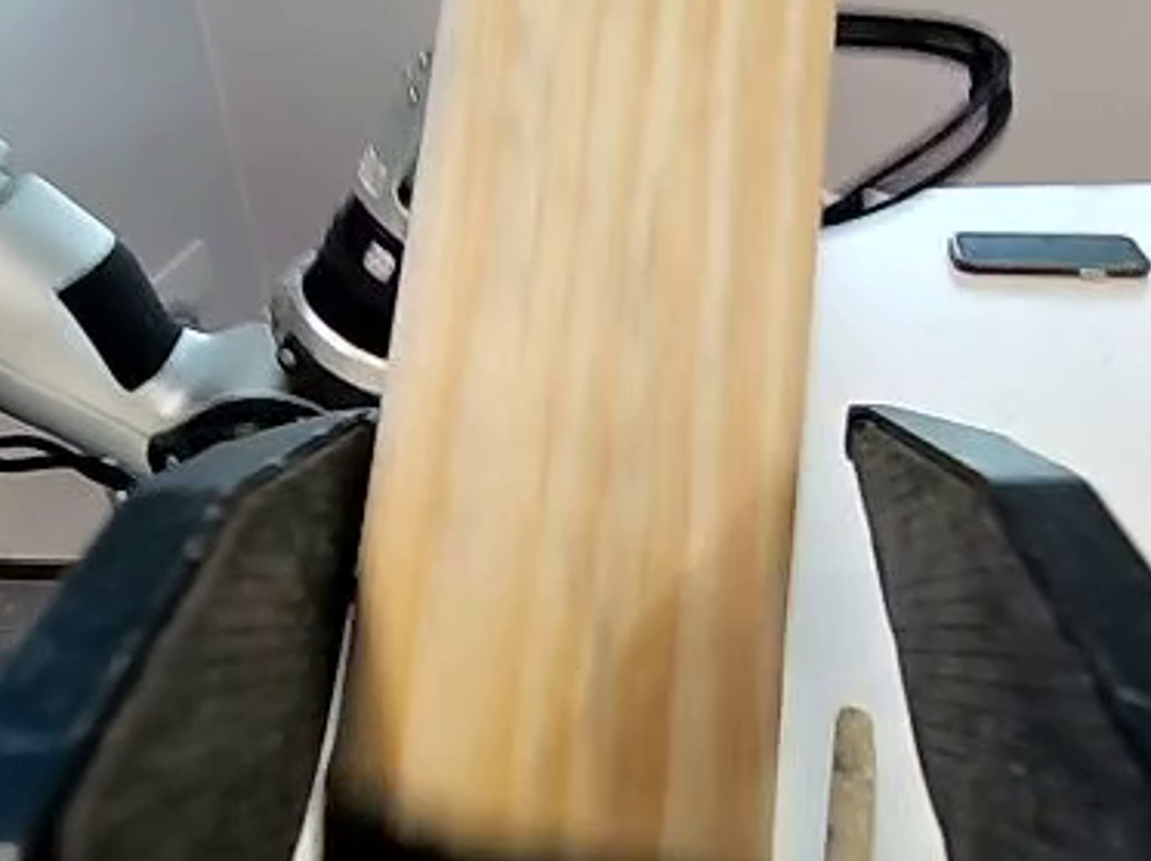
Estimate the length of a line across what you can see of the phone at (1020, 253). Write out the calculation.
Physical size: about 16.4 cm
Edge pixels: (951, 251), (1145, 257)
Size in the image = sqrt((1145 - 951)^2 + (257 - 251)^2) = 194 px
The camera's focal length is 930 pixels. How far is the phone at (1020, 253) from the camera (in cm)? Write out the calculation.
Distance from the camera = focal length * physical size / size in the image = 930 * 16.4 / 194 = 78.6 cm
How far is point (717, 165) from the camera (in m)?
0.092
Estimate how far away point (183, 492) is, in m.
0.069
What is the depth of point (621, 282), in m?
0.090
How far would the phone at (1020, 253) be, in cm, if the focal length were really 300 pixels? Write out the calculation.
Distance from the camera = focal length * physical size / size in the image = 300 * 16.4 / 194 = 25.4 cm
